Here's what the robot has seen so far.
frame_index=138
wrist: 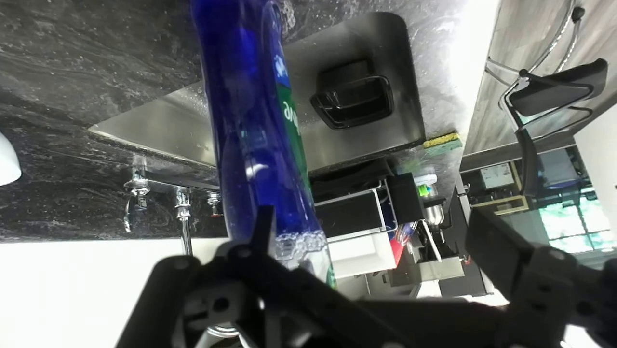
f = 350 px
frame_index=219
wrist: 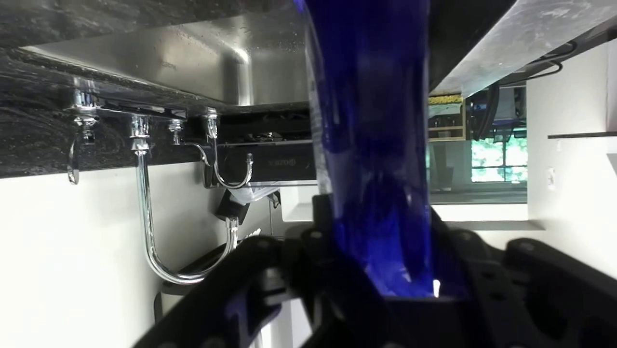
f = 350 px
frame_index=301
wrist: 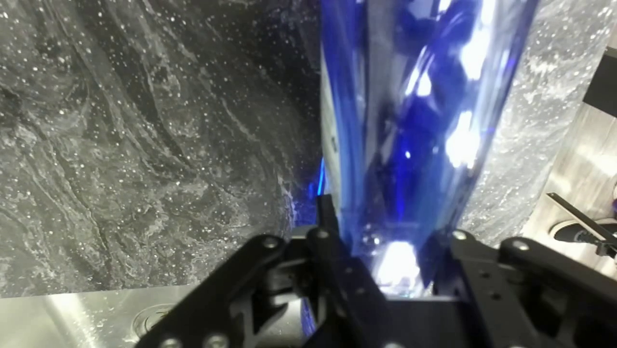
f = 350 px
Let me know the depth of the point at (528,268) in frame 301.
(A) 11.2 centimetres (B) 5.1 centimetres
(A)
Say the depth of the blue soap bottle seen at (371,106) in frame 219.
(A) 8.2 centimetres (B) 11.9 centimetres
(B)
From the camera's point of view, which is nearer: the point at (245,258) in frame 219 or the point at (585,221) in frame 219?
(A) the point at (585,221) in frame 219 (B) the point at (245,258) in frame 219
(B)
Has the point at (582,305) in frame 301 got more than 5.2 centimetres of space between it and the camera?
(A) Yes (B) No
(A)
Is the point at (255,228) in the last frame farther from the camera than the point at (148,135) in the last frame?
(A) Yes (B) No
(A)
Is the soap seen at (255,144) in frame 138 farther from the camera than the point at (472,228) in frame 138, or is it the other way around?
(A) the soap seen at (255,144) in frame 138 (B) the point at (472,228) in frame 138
(A)
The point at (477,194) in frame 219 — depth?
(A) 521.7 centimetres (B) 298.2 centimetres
(A)
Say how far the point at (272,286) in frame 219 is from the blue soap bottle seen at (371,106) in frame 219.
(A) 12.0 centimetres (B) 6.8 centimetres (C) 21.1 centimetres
(B)
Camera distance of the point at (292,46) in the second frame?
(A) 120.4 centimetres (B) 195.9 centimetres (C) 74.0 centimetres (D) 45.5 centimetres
(C)
